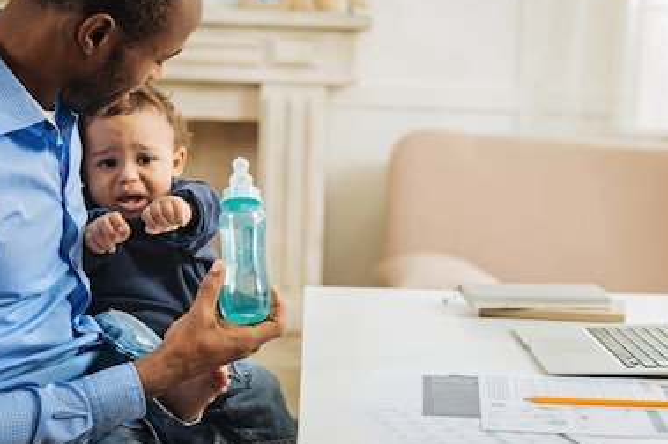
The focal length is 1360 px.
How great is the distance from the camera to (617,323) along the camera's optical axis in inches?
85.3

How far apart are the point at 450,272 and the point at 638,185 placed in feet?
2.40

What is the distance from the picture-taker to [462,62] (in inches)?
160

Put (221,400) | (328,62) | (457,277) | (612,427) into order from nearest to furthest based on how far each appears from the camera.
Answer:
(612,427)
(221,400)
(457,277)
(328,62)

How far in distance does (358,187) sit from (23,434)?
275 cm

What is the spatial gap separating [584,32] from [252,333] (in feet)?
8.78

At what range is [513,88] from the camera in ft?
13.3

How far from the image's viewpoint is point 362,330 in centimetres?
200

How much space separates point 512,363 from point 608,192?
200 centimetres

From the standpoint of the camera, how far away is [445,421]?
1530 mm

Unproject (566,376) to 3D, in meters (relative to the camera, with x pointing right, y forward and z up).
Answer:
(0.31, 1.78, -0.20)

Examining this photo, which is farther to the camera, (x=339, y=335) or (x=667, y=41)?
(x=667, y=41)

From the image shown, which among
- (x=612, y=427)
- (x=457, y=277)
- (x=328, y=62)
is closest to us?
(x=612, y=427)

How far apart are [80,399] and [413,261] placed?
2.07m

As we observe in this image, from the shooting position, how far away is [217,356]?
1533mm

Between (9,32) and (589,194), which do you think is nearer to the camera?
(9,32)

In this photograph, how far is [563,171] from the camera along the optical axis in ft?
12.4

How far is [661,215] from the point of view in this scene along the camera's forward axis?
3741 millimetres

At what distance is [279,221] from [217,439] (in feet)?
6.91

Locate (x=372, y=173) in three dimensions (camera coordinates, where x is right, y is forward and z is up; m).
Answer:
(0.12, 4.12, 0.15)

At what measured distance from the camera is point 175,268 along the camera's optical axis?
203 centimetres

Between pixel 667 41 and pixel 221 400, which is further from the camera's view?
pixel 667 41

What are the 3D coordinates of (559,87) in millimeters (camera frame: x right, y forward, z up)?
(672, 4035, 401)
